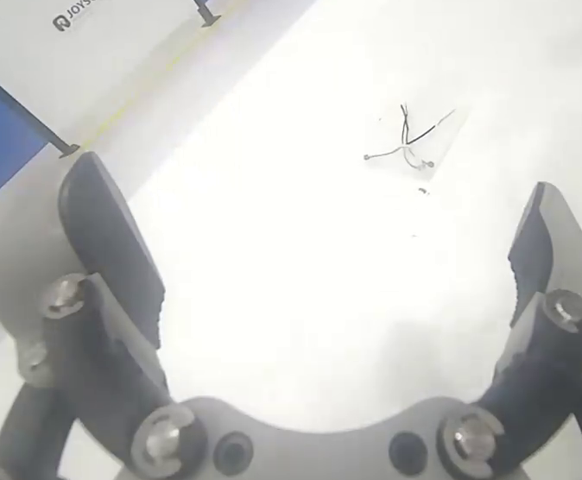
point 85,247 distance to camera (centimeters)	10
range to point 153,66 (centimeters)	302
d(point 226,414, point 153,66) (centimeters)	339
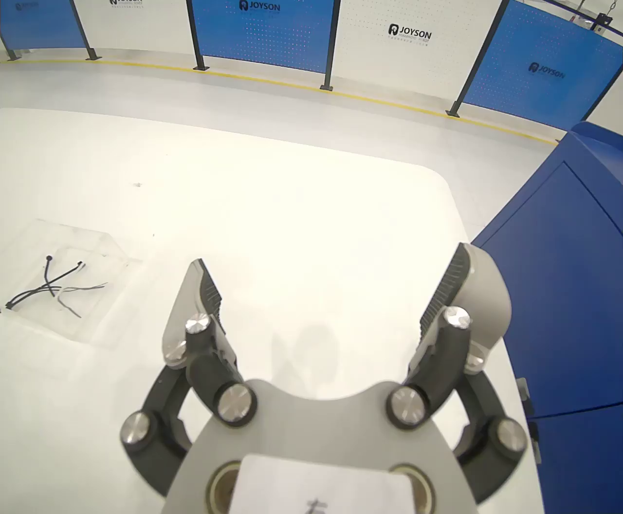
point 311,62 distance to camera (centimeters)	237
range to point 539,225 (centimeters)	30
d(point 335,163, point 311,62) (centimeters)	270
